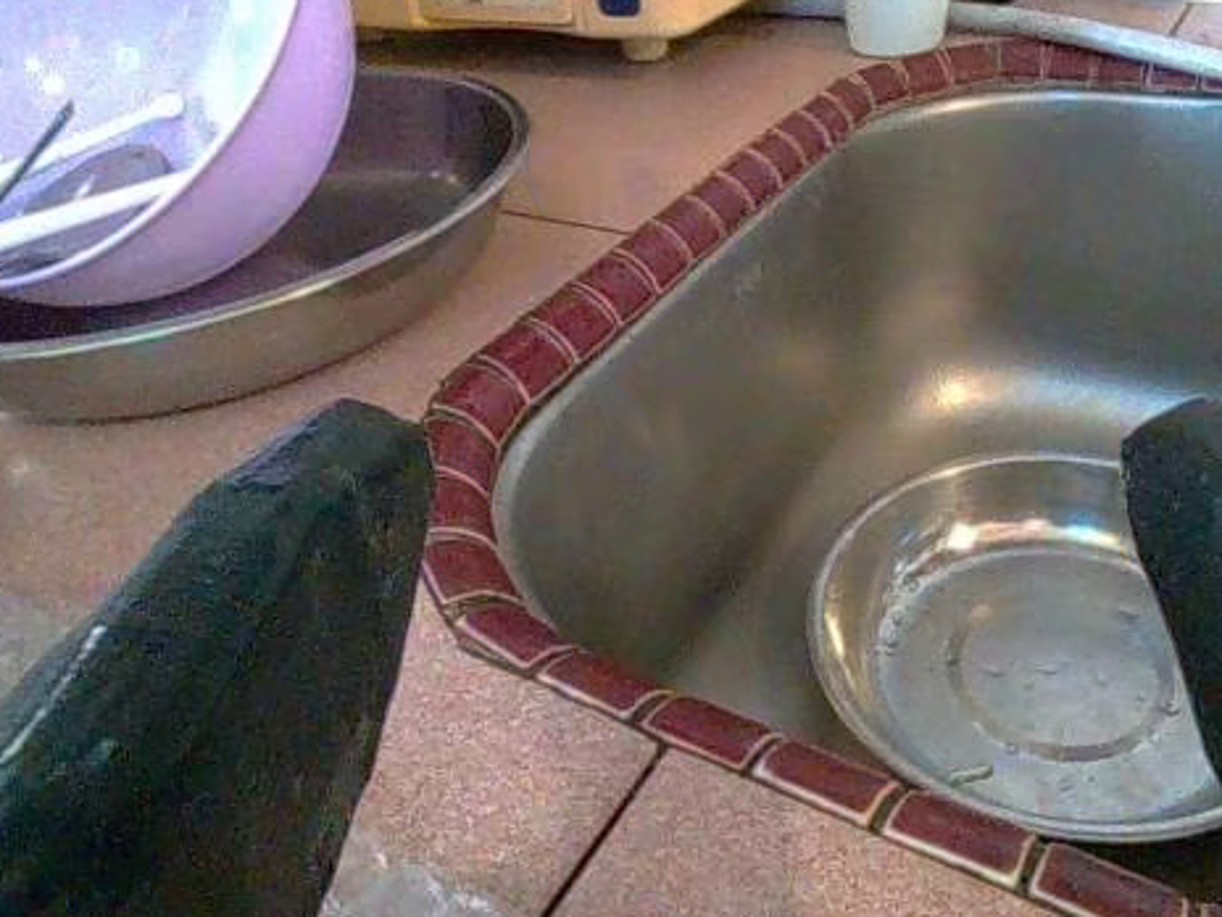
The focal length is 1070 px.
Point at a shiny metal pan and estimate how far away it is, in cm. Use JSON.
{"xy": [251, 267], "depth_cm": 29.5}
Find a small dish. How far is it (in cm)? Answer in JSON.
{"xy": [1015, 662], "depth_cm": 34.5}
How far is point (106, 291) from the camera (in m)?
0.263
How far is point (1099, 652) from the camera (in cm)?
33.7
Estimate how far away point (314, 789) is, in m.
0.073
